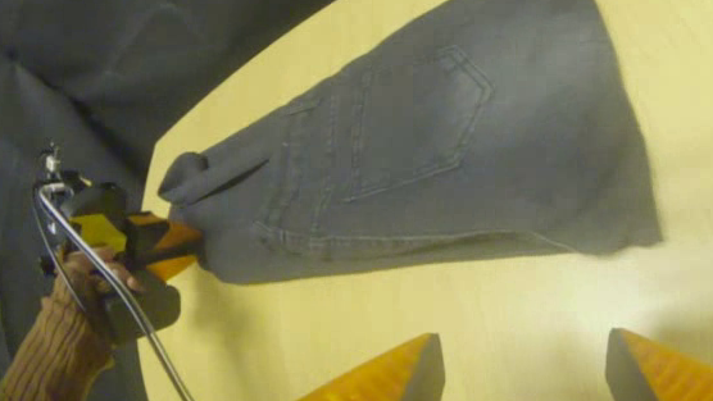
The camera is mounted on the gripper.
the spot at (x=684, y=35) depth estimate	0.194 m
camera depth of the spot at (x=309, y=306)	0.350 m
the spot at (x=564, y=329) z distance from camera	0.201 m
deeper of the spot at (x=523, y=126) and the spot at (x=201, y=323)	the spot at (x=201, y=323)
